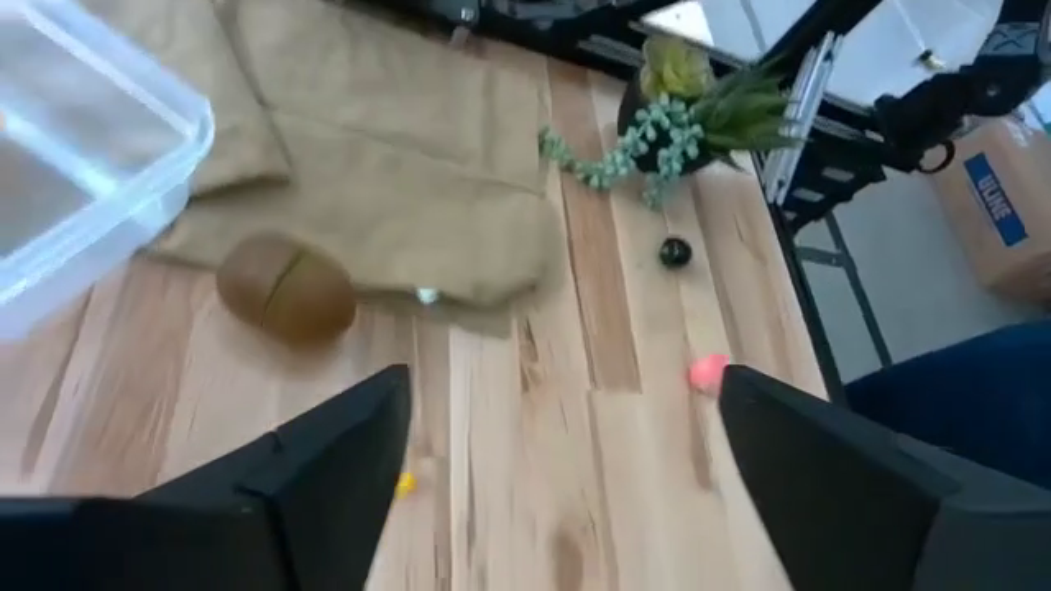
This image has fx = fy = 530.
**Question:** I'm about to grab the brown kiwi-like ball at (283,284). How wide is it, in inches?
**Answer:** It measures about 1.8 in.

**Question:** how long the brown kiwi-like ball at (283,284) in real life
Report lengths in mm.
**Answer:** Approximately 65 mm.

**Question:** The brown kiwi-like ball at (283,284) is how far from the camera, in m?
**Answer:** Its depth is about 0.247 m.

